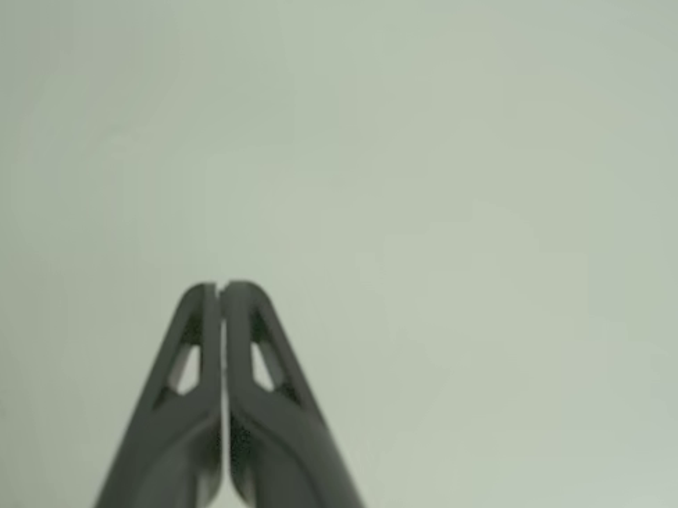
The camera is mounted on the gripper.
Operator: Find the real distance, not the image one, between the spot at (386, 318) and the spot at (656, 251). Answer in a sentence.
Robot: That's roughly 29.1 cm.
Operator: The spot at (662, 439) and the spot at (335, 294): which of them is farther from the lens? Tell me briefly.
Robot: The spot at (662, 439).
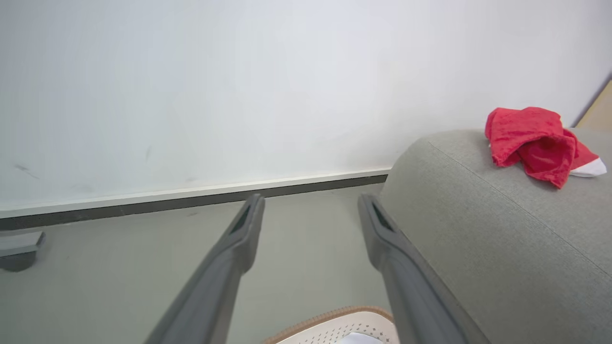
Operator: Find the real distance, not the image one, between the spot at (103, 144) and the spot at (495, 307). Answer in a sentence.
Robot: That's roughly 87.8 cm.
Operator: The spot at (127, 16) and the spot at (103, 144): which of them is farther from the lens? Tell me briefly.
Robot: The spot at (103, 144).
